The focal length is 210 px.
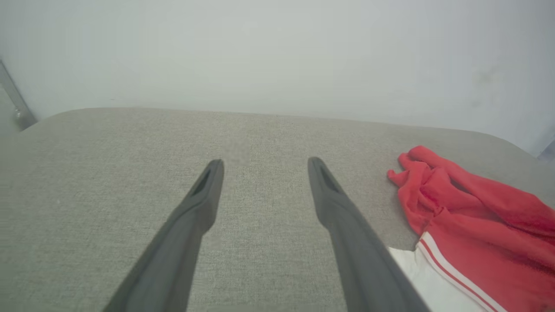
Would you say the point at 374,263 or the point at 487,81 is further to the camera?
the point at 487,81

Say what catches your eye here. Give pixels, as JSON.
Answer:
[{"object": "garment", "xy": [468, 216]}]

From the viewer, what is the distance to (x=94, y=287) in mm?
170

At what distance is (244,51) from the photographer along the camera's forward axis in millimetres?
537

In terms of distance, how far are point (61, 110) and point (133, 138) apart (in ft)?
1.62

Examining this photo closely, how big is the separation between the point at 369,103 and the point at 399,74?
0.11m

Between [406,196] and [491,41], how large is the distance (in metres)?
0.65

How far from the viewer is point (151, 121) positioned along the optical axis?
386mm

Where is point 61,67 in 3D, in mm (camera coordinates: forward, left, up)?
(526, 557, 215)

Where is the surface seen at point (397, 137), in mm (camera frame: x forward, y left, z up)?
(425, -245, 25)

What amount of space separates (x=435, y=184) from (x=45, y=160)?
0.52 metres

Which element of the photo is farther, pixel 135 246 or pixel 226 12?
pixel 226 12

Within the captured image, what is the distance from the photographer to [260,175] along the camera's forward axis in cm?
28.8

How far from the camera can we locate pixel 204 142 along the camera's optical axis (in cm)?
33.9

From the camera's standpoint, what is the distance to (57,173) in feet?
0.85

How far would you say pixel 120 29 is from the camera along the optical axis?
488 mm

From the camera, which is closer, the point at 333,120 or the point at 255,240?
the point at 255,240

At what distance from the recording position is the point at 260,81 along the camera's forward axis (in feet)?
1.92
